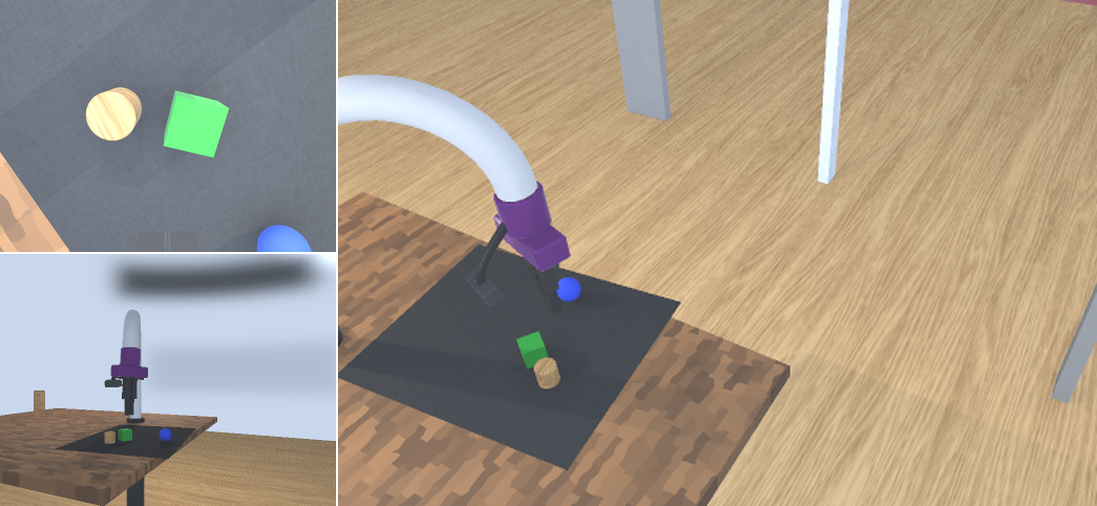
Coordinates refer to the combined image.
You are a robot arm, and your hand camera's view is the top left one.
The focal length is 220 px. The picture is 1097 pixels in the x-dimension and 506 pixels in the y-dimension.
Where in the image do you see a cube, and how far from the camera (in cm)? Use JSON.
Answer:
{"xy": [195, 123], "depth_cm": 15.0}

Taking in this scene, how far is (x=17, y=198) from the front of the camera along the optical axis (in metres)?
0.21

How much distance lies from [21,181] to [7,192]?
17 millimetres

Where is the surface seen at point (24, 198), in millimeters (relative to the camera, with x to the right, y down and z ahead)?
(-135, 68, 207)

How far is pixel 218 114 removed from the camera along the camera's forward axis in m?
0.15

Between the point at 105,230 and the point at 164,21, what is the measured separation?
0.20 m

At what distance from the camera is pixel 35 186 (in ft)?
0.67

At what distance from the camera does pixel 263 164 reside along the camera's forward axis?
196 mm

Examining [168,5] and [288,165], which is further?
[288,165]

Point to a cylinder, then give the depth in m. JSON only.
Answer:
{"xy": [114, 113], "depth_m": 0.150}

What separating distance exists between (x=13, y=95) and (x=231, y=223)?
22.3 cm

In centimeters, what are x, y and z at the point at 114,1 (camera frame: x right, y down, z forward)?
(-4.0, -9.2, 16.4)

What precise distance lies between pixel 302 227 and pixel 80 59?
250 millimetres

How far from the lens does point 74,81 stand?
0.588 ft

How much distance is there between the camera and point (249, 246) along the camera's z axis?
0.22m

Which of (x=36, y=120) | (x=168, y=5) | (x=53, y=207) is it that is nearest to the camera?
(x=168, y=5)

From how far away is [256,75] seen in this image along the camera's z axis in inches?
6.97

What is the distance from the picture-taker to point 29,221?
0.21 meters

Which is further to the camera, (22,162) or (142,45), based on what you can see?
(22,162)
